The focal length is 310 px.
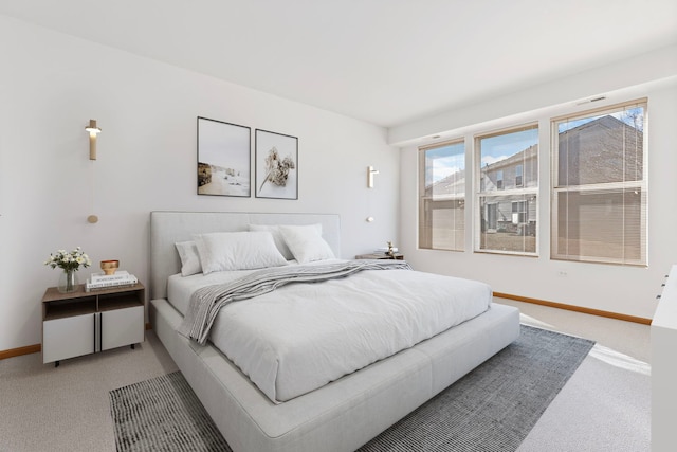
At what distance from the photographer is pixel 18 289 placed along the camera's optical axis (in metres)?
2.56

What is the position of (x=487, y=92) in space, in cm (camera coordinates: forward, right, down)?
(392, 185, -166)

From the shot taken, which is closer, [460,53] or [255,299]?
[255,299]

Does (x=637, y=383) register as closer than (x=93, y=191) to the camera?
Yes

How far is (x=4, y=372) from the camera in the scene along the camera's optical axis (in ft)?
7.50

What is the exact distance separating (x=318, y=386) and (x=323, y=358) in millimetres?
126

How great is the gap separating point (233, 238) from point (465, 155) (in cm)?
362

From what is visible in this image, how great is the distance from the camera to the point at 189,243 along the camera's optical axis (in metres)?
3.13

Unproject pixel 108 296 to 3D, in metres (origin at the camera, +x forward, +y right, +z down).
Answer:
(2.82, -2.06, 0.64)

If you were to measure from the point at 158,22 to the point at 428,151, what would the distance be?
4174mm

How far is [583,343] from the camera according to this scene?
9.23ft

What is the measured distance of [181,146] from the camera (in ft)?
10.9

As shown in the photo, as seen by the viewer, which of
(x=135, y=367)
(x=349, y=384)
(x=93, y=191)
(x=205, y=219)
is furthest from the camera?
(x=205, y=219)

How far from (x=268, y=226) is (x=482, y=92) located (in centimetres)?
312

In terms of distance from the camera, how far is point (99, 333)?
2443mm

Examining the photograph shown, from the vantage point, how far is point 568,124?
152 inches

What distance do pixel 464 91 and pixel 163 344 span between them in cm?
423

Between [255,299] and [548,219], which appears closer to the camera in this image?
[255,299]

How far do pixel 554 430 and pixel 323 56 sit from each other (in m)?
3.33

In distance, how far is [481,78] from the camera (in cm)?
353

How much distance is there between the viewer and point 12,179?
8.26 feet

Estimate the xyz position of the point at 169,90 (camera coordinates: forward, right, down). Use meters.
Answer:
(3.24, -1.74, -1.39)

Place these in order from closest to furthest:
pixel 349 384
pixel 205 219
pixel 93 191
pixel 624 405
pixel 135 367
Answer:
pixel 349 384 → pixel 624 405 → pixel 135 367 → pixel 93 191 → pixel 205 219
